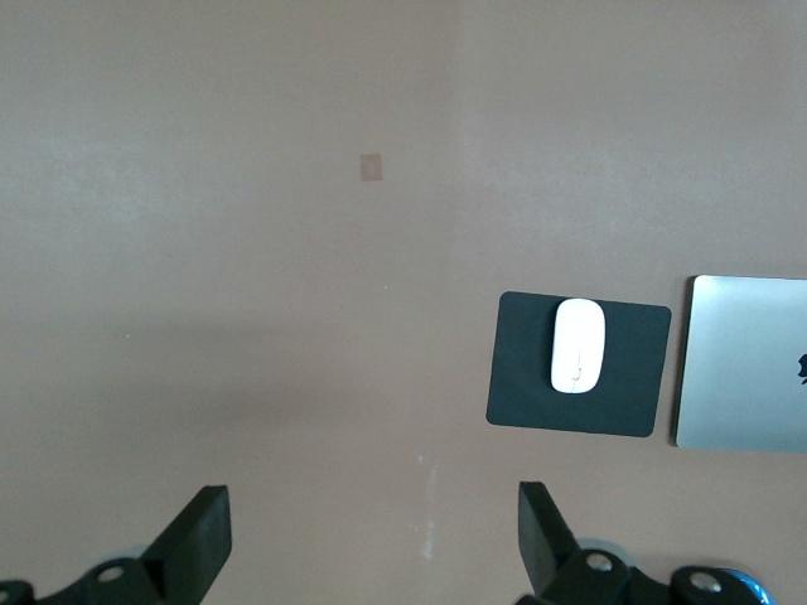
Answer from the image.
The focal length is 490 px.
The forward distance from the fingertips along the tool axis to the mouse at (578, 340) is 39.7 cm.
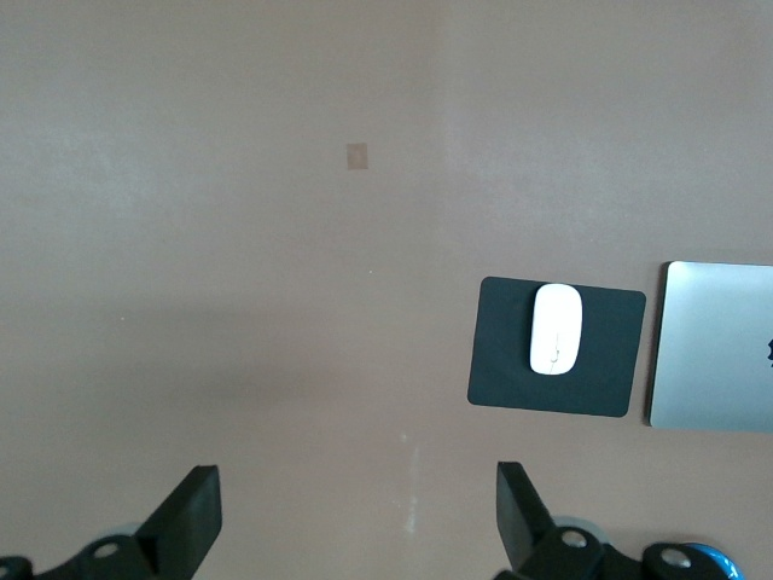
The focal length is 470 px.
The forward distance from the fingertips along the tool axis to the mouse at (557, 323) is 39.4 cm.
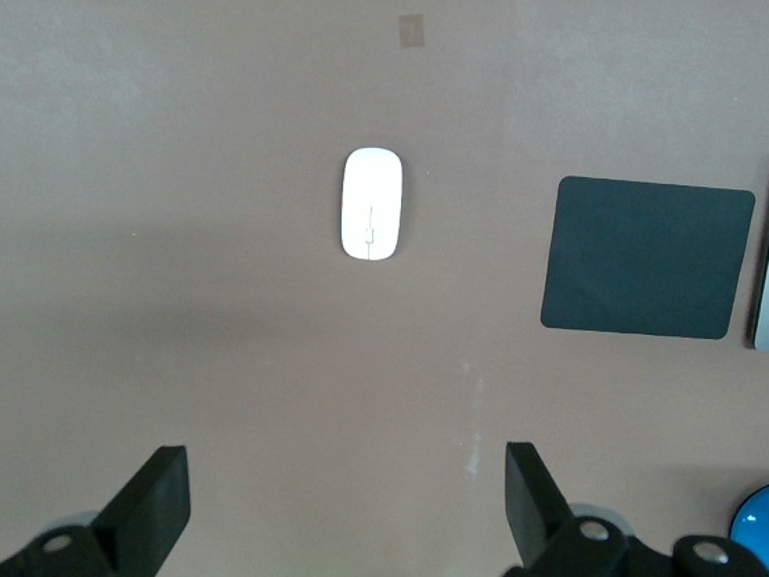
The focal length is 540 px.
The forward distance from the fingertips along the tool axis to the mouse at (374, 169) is 37.4 cm.
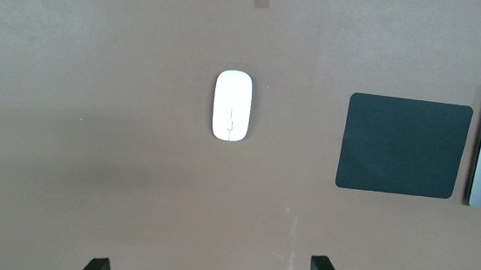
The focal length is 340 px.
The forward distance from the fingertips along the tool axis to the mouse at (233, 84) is 37.3 cm.
